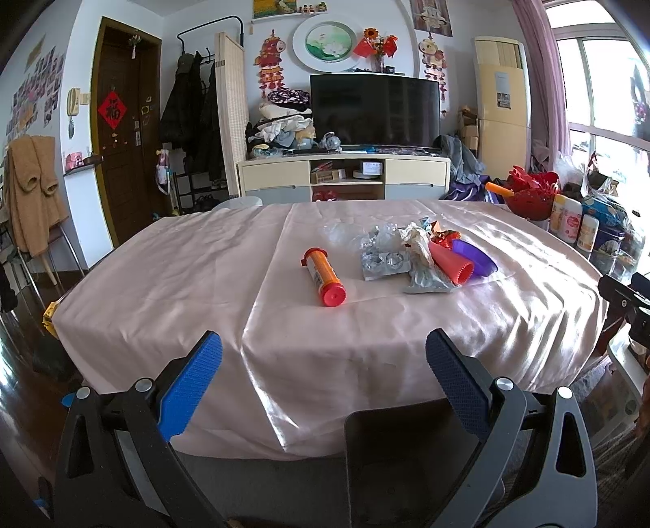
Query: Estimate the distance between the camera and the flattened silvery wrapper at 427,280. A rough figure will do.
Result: 28 cm, roughly.
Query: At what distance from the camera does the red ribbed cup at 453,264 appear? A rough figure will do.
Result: Around 29 cm.
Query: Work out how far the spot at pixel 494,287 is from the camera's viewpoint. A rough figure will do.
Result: Its depth is about 28 cm.
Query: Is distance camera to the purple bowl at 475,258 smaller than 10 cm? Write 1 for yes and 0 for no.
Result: 0
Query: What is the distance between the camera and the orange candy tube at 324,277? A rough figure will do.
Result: The camera is 28 cm from the orange candy tube at 324,277.
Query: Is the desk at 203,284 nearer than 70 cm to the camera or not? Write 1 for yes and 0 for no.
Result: 1
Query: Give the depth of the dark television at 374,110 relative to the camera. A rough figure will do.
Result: The depth is 173 cm.
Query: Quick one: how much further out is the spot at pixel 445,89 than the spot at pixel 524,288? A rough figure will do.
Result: By about 142 cm.
